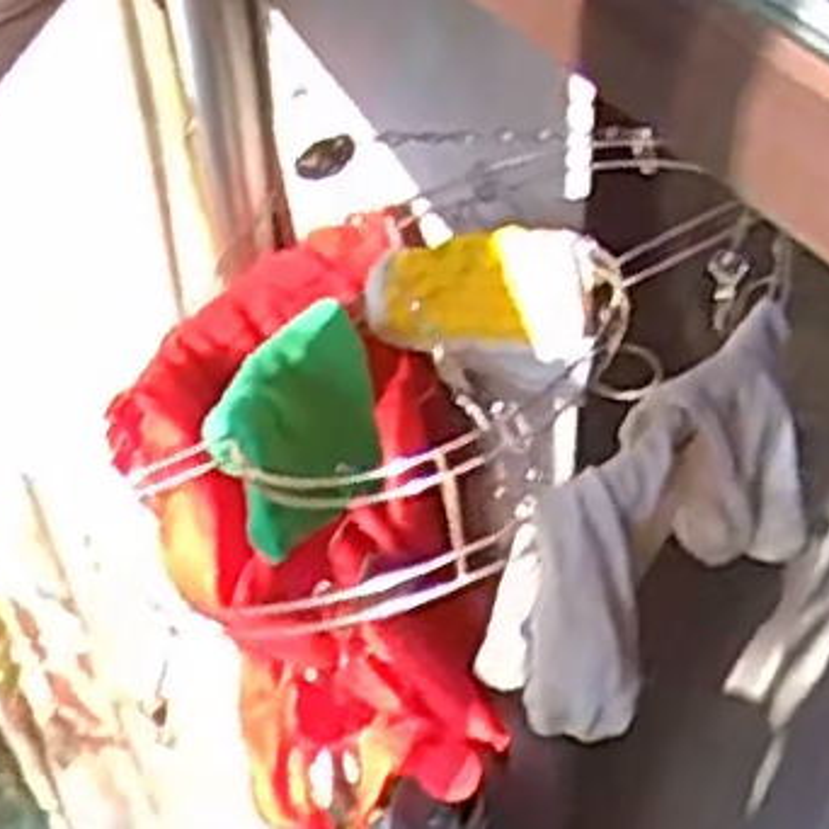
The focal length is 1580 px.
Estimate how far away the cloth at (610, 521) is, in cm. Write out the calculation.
Endpoints: (780, 304), (537, 733)
Actual size ~ 19.9 cm
Apparent size = sqrt((780 - 537)**2 + (733 - 304)**2) = 493 px
Distance = focal length * actual size / apparent size = 1580 * 19.9 / 493 = 63.8 cm
